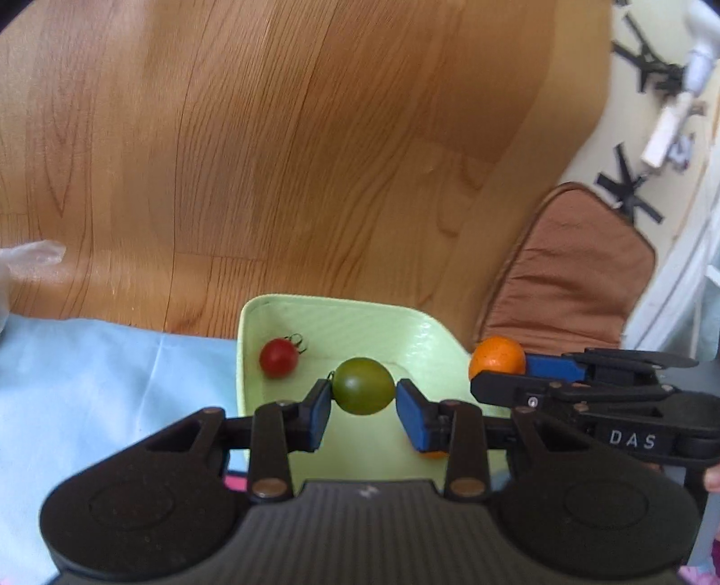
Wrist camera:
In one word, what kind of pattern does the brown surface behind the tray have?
Woodgrain
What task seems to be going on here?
Sorting or moving small tomatoes
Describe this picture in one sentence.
A black gripper holds a small green tomato in front of a light green tray with a small red tomato in it, while another gripper holds an orange fruit on the right.
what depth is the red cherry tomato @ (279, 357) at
about 23.5 centimetres
